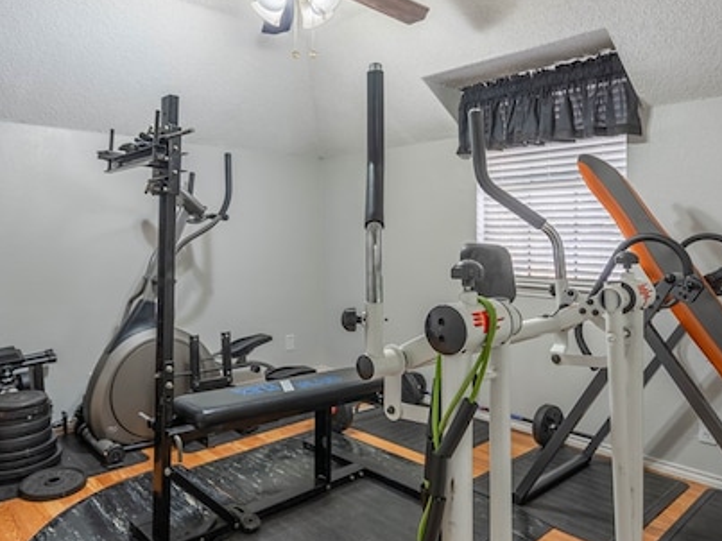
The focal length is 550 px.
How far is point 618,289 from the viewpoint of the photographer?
157 centimetres

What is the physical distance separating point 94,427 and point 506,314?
2.77 m

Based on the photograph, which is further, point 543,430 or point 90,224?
point 90,224

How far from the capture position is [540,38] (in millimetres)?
2839

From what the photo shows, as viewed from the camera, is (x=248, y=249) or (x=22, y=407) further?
(x=248, y=249)

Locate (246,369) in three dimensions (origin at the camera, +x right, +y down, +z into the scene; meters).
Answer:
(-0.83, 0.71, 3.89)

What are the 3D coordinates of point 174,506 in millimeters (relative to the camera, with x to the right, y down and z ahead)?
(-889, 1119, 2556)

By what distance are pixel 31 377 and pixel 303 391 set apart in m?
1.81

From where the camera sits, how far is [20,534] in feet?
7.33

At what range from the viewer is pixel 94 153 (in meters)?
3.40

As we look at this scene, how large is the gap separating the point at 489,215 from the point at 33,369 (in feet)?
9.78

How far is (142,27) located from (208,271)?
171 centimetres

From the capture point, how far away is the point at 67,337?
3.35 metres

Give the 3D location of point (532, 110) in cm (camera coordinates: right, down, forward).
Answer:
(98, -92, 323)

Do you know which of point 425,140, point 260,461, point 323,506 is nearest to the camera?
point 323,506

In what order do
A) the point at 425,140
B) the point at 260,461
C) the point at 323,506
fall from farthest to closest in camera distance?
the point at 425,140 > the point at 260,461 > the point at 323,506

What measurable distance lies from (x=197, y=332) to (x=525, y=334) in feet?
10.1

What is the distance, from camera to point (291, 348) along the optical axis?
4616 mm

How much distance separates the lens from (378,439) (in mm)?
3423

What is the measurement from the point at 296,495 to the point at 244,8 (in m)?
2.58

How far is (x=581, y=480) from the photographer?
2.87 metres

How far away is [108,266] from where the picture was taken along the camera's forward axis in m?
3.51
